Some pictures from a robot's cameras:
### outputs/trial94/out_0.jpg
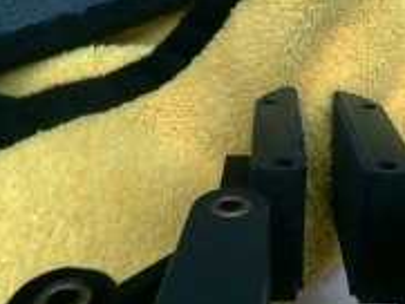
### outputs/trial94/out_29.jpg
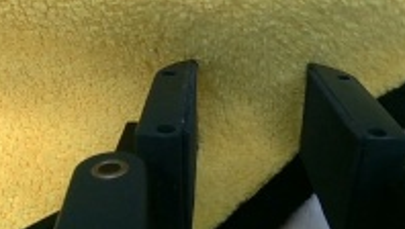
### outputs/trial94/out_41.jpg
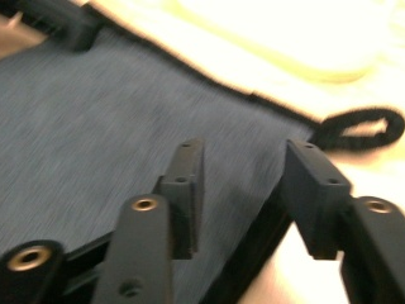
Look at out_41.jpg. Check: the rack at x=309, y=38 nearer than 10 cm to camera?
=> no
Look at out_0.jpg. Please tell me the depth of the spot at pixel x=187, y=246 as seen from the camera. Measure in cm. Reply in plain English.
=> The range from the camera to the spot at pixel x=187, y=246 is 6.3 cm.
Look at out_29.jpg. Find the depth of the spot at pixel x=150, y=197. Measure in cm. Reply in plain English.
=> Looking through the camera, the spot at pixel x=150, y=197 is about 6.9 cm away.
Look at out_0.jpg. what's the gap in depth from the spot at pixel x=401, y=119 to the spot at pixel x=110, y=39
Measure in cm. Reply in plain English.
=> Relative to the spot at pixel x=401, y=119, the spot at pixel x=110, y=39 is further back by 4.0 cm.
